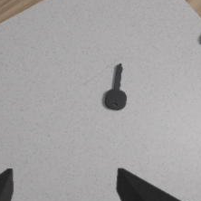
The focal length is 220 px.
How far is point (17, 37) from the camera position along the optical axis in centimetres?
25.4

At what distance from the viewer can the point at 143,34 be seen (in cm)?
29.2

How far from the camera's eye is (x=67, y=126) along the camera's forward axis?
23.5 cm

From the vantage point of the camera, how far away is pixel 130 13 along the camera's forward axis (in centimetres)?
29.8

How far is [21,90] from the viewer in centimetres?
23.5

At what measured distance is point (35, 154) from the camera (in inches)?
8.58

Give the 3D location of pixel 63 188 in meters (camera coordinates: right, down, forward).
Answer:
(-0.037, 0.089, 0.214)

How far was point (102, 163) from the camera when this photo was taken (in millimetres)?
232

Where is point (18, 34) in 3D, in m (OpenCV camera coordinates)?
(-0.098, -0.078, 0.256)

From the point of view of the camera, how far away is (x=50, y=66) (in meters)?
0.252

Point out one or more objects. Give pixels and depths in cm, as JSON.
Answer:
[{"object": "key", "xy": [116, 92], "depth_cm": 25.6}]
